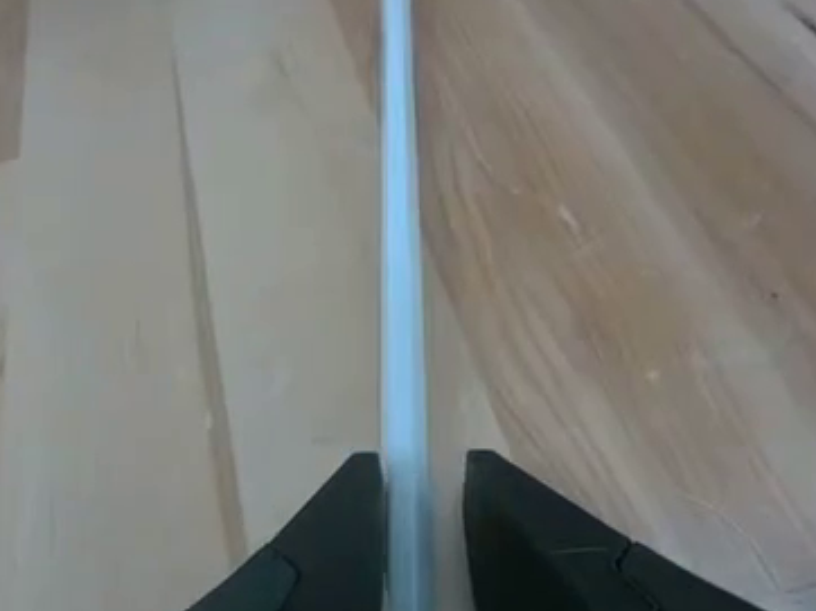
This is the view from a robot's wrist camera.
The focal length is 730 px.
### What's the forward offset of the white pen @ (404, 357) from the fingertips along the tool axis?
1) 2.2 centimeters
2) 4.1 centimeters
1) 2.2 centimeters

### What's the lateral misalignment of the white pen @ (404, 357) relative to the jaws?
Left 0.2 centimeters.

